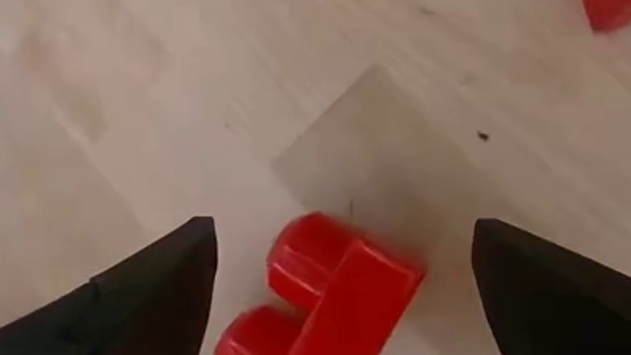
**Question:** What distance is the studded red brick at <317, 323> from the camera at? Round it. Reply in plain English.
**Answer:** The z-distance from the camera to the studded red brick at <317, 323> is 13 cm.

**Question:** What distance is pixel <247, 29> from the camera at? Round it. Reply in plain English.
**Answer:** The z-distance from the camera to pixel <247, 29> is 17 cm.

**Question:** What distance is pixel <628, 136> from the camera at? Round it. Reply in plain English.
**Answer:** The z-distance from the camera to pixel <628, 136> is 15 cm.

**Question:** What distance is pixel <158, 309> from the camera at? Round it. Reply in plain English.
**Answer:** The z-distance from the camera to pixel <158, 309> is 7 cm.

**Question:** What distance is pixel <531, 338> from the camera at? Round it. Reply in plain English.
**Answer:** The z-distance from the camera to pixel <531, 338> is 9 cm.

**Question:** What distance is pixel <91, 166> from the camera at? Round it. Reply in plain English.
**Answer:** The z-distance from the camera to pixel <91, 166> is 18 cm.

